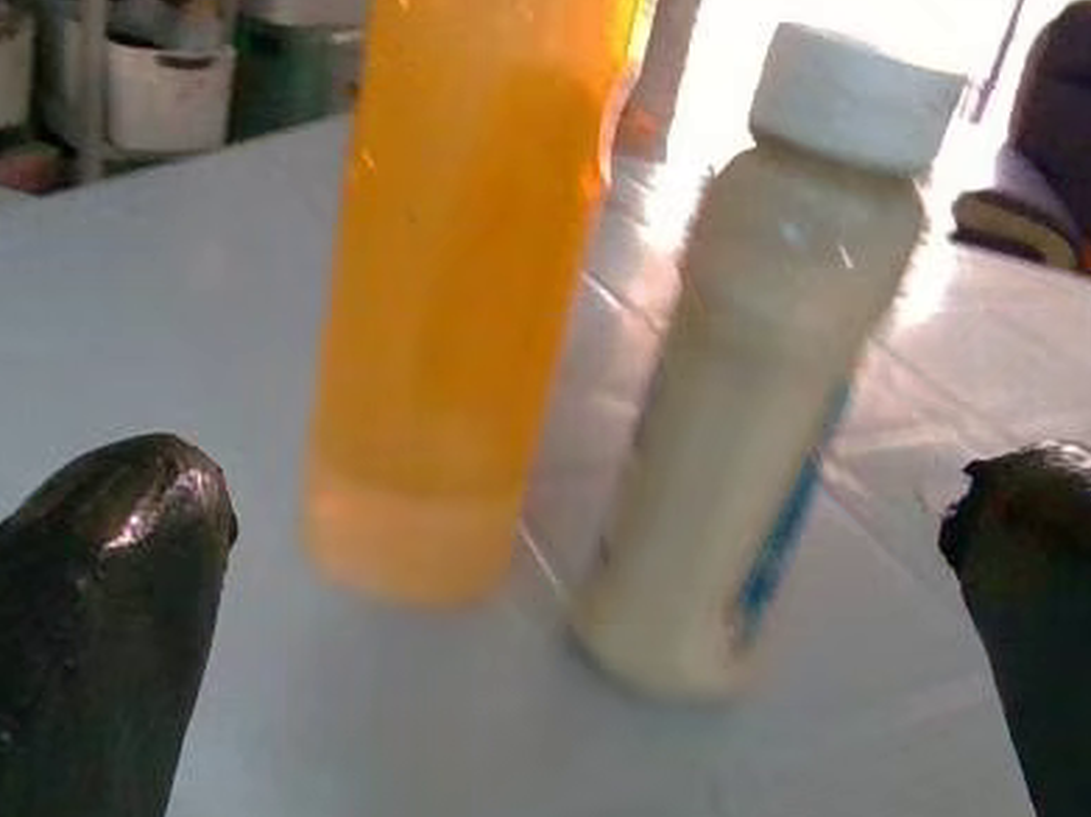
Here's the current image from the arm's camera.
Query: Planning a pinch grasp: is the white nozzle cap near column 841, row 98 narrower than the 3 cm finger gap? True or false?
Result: true
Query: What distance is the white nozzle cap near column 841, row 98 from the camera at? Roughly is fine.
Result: Estimated at 19 cm.
